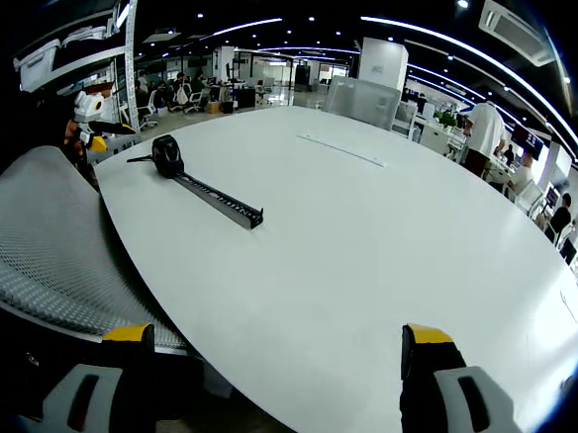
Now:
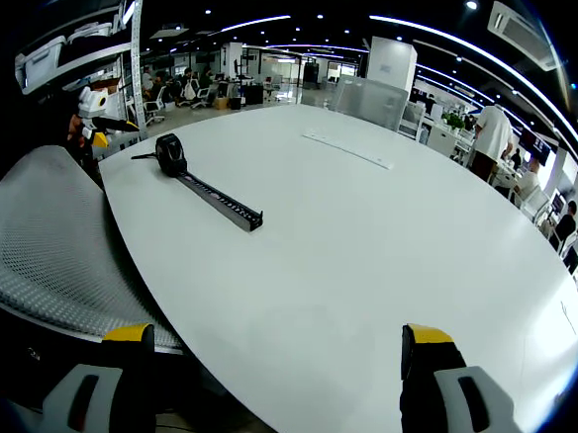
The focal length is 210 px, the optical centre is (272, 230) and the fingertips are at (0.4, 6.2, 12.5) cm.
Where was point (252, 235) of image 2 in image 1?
[252, 233]
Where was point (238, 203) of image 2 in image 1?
[237, 201]
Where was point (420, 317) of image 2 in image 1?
[420, 315]
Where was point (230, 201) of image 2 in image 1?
[229, 199]
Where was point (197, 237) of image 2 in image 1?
[197, 236]
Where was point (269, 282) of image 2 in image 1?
[273, 278]
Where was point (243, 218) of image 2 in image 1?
[244, 216]
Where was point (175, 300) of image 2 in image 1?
[176, 297]
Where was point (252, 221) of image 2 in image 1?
[253, 219]
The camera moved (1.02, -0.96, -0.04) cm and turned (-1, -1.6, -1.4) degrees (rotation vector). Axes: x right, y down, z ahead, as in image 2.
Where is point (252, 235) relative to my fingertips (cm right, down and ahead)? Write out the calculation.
Match in image 1: (252, 233)
Lens distortion: small
With the camera's turn undone = (252, 233) rotated by (1, 1.6, 1.4) degrees = (258, 229)
Shift in x = 258 - 252 = 6 px, too small to triangulate
Depth by eye ≈ 30.4 cm
Right of the camera = (x - centre x) · depth / focal length = (252 - 272) · 30.4 / 210 = -2.9 cm
Down from the camera = (y - centre y) · depth / focal length = (235 - 230) · 30.4 / 210 = 0.7 cm
From the fingertips = (right, down, depth) - fingertips = (-2.9, 0.7, 30.4) - (0.4, 6.2, 12.5) = (-3.3, -5.5, 17.9) cm
Between the fingers? no
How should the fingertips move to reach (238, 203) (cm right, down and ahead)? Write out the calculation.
Match in image 1: (237, 201)
Lens distortion: small
With the camera's turn undone = (237, 201) rotated by (1, 1.6, 1.4) degrees = (244, 197)
Shift in x = 244 - 238 = 6 px, too small to triangulate
Depth by eye ≈ 33.3 cm
Right of the camera ≈ -5.6 cm
Down from the camera ≈ -4.4 cm
From the fingertips = (right, down, depth) - fingertips = (-5.6, -4.4, 33.3) - (0.4, 6.2, 12.5) = (-6.0, -10.6, 20.8) cm
Between the fingers? no
